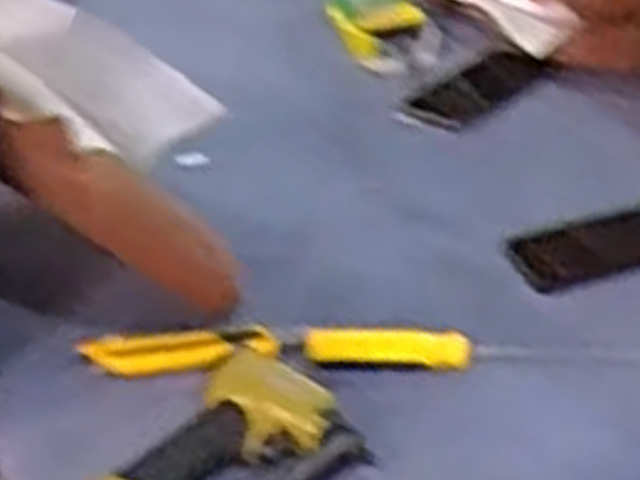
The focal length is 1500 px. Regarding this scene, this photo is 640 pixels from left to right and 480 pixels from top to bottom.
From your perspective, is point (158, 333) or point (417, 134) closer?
point (158, 333)

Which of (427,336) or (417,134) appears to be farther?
(417,134)

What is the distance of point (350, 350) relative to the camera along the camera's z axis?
1.084 metres

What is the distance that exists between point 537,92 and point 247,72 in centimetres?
28.5

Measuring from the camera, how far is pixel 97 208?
1040mm

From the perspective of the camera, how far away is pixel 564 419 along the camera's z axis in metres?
1.038

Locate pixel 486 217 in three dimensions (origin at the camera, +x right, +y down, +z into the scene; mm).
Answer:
(137, -18, 1233)

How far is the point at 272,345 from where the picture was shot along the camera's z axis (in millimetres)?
1091

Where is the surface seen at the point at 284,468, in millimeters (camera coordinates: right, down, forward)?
(-23, 150, 989)

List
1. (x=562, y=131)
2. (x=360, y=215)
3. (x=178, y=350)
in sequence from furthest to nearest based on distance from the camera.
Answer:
(x=562, y=131) > (x=360, y=215) > (x=178, y=350)

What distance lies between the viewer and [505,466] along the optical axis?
99.2 centimetres

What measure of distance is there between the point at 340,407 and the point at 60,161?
0.250 metres

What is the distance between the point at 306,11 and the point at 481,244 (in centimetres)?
51.5

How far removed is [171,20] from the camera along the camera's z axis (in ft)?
5.048

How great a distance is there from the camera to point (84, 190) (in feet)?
3.385

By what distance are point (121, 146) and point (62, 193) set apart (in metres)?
0.096

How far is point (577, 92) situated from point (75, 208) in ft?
2.035

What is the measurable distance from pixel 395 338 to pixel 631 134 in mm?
409

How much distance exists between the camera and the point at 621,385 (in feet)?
3.512

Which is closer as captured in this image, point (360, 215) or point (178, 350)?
point (178, 350)

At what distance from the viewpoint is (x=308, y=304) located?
1127 mm

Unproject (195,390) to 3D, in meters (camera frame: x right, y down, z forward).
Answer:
(-0.089, 0.108, 1.085)

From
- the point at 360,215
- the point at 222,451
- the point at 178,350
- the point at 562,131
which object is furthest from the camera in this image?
the point at 562,131
